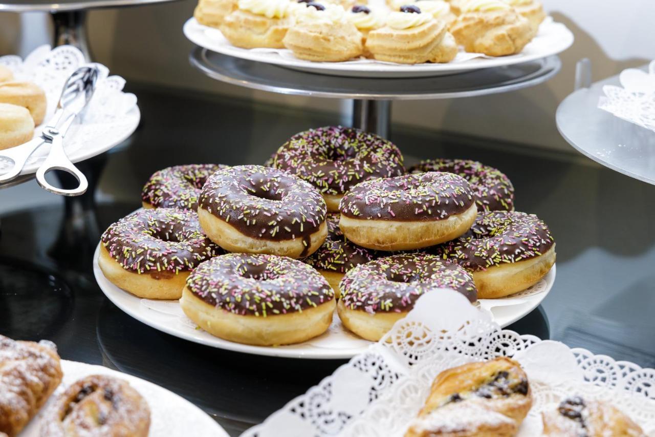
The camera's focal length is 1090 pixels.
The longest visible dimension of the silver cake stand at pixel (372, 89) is 30.1 centimetres.
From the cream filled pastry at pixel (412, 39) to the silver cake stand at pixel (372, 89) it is 5.0 centimetres.
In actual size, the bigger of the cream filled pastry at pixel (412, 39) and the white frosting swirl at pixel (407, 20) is the cream filled pastry.
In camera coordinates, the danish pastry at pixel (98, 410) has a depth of 57.6 centimetres.
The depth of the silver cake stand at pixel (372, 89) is 86.5 centimetres.
